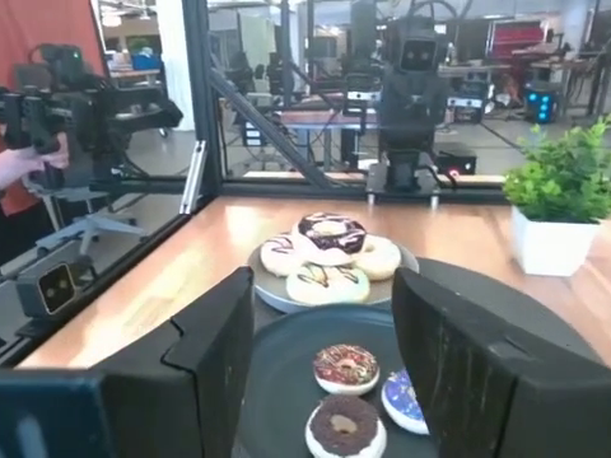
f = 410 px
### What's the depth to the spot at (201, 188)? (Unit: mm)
Roughly 808 mm

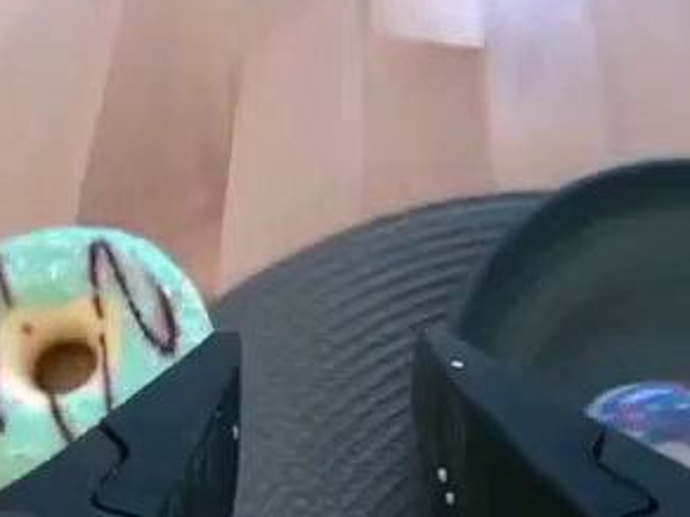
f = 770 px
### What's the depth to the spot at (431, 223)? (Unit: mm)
Roughly 259 mm

